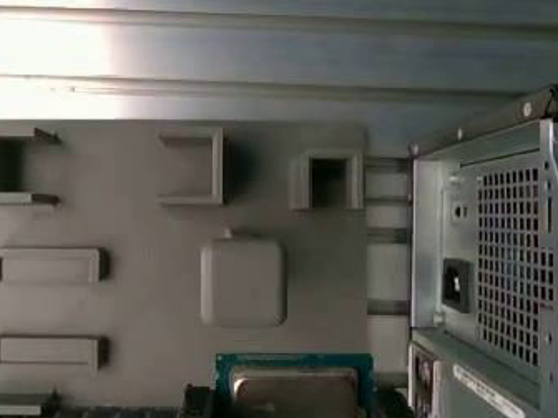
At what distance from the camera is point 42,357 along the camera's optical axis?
34.6 centimetres

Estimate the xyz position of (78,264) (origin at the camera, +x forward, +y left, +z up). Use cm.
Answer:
(34.6, 10.6, -2.9)

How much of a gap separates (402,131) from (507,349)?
0.144 metres

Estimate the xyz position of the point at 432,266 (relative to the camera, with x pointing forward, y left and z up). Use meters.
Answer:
(0.364, -0.083, -0.031)

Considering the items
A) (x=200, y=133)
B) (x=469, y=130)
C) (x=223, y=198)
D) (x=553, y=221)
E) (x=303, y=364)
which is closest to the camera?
(x=303, y=364)

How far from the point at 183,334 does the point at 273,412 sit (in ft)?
0.689

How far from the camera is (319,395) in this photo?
6.19 inches

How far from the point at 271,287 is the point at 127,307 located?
0.523ft

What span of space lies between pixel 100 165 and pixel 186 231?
0.197 ft

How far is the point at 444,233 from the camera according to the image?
0.357 meters

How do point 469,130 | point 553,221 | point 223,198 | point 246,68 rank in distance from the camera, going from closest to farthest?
point 553,221
point 469,130
point 223,198
point 246,68

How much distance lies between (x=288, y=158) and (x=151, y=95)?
0.085 m

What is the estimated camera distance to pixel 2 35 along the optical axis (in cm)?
36.2

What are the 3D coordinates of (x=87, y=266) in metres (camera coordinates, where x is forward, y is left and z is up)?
(0.346, 0.102, -0.030)

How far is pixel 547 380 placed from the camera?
0.684ft

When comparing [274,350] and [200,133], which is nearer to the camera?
[200,133]

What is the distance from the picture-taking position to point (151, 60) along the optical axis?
36.7 centimetres

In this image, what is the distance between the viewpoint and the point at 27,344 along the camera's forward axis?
34.6 cm

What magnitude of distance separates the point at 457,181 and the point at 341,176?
6.0 centimetres

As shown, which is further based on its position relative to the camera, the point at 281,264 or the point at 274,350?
the point at 274,350

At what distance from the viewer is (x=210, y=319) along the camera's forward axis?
22.3cm

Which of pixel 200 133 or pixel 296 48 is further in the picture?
pixel 296 48

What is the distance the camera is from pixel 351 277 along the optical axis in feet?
1.203
